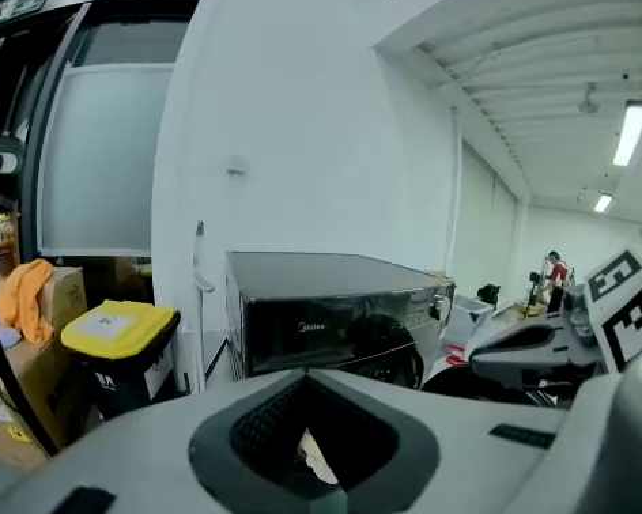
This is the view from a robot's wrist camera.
Say the depth of pixel (180,211).
Approximately 780 mm.

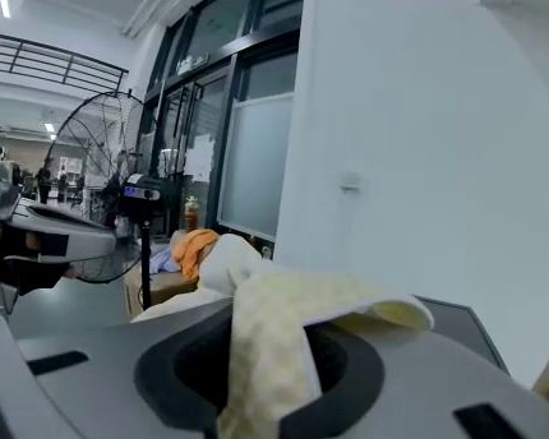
Say the depth of pixel (255,220).
Approximately 1662 mm.

